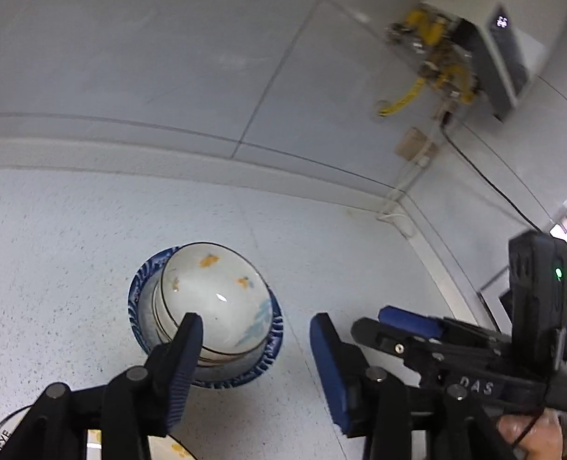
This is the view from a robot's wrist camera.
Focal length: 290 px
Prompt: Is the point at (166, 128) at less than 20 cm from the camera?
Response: No

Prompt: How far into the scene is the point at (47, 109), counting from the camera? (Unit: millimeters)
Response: Roughly 269 mm

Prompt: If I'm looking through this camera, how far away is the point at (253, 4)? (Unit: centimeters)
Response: Roughly 30 cm

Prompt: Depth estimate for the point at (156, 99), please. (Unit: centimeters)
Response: Roughly 35 cm

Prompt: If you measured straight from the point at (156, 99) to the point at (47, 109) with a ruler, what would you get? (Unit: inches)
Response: Roughly 7 in

